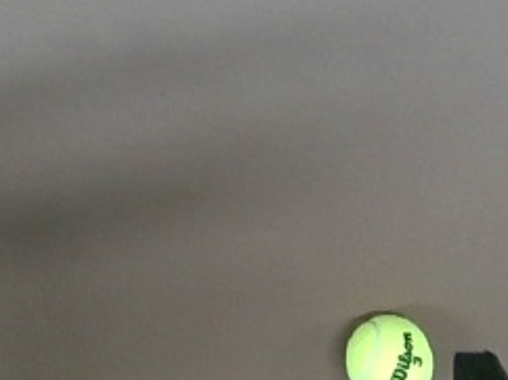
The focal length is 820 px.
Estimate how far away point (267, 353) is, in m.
0.680
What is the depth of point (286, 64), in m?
0.630
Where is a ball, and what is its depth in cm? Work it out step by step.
Location: (389, 362)
Endpoints: (345, 361), (433, 361)
Span in the image = 433 - 345 = 88 px
Physical span ~ 6.8 cm
Distance = focal length * physical span / span in the image = 820 * 6.8 / 88 = 63.4 cm
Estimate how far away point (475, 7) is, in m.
0.614
